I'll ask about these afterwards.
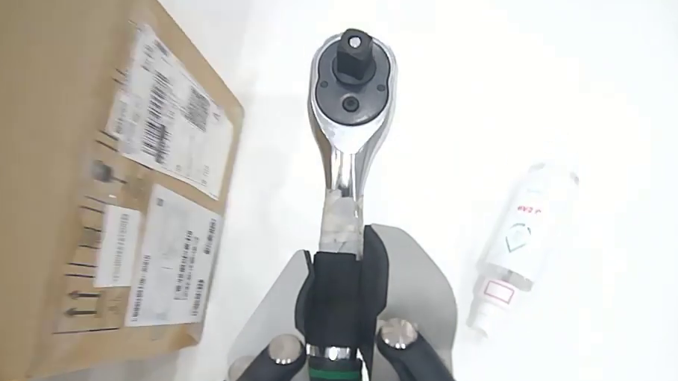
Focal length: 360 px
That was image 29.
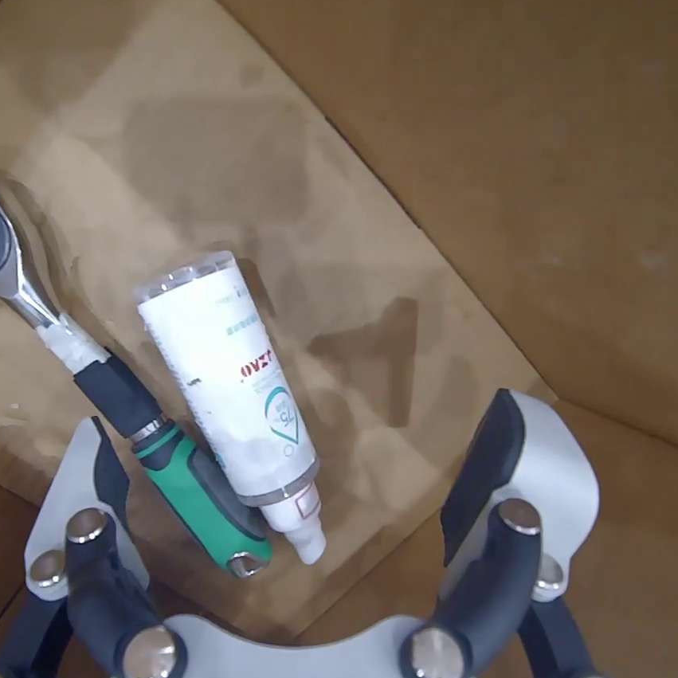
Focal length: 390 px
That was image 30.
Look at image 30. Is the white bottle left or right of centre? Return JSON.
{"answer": "left"}

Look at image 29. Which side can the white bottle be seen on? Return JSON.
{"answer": "right"}

